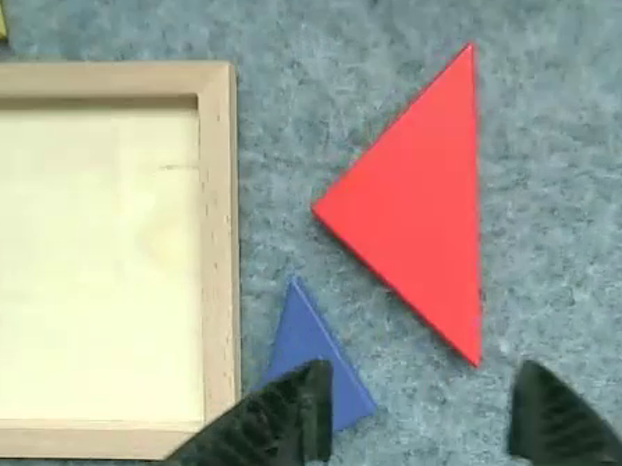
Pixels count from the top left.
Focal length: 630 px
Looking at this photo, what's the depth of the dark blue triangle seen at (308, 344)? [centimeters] 19.0
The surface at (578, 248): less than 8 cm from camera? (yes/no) no
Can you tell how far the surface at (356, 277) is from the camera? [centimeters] 19.6
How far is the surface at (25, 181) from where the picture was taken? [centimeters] 20.7
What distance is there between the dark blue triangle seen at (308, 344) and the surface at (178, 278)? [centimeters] 4.6
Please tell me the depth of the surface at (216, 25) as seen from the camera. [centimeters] 20.1
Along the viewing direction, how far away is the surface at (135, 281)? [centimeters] 20.4
